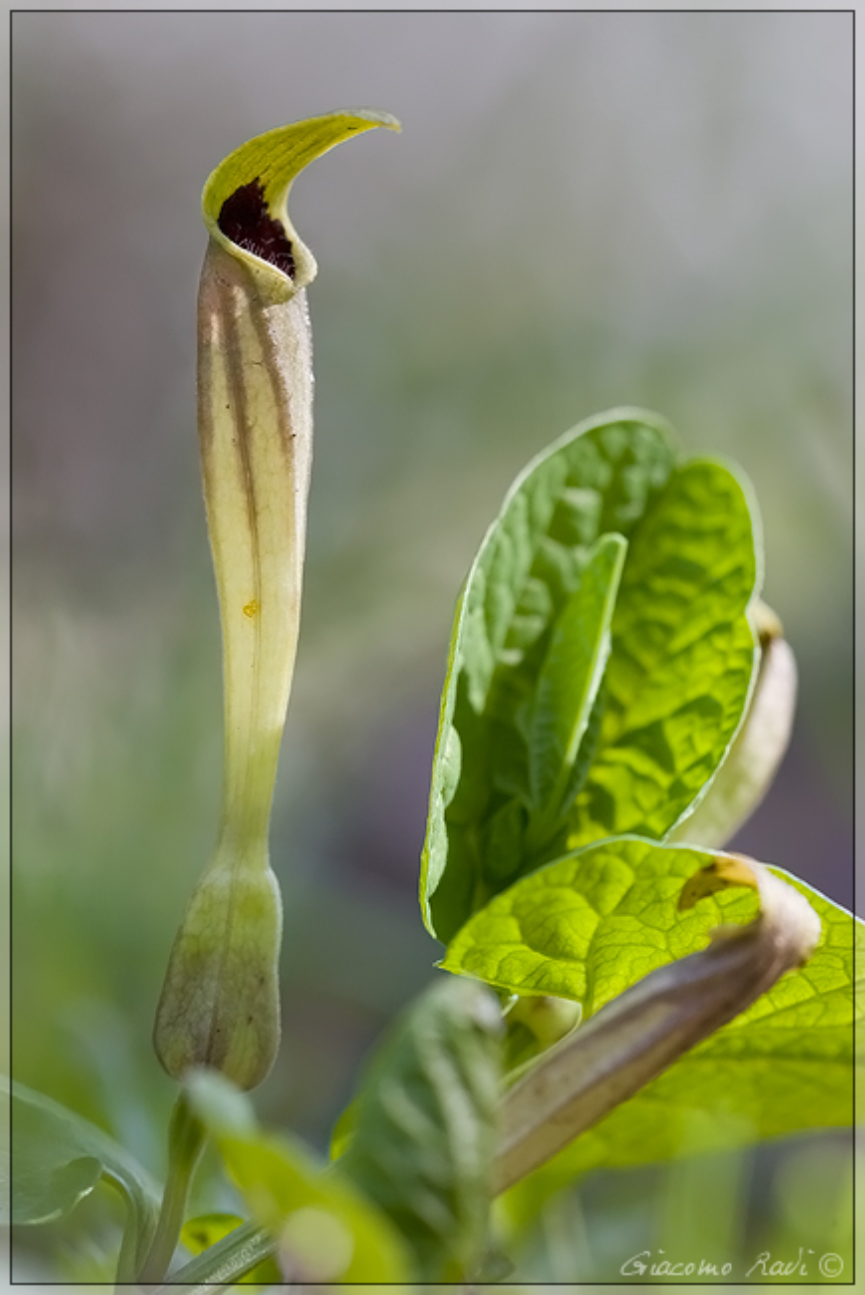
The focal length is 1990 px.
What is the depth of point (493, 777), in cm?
10.3
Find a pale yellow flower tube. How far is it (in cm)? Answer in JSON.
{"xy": [250, 582], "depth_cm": 9.7}
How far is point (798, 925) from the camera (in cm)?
7.8
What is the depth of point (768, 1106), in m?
0.100
